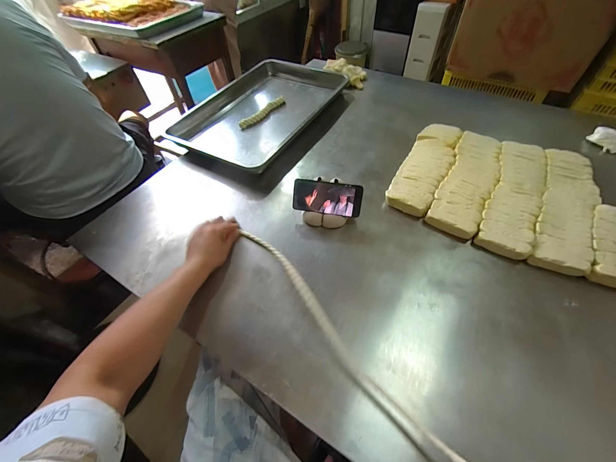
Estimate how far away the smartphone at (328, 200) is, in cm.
64.1
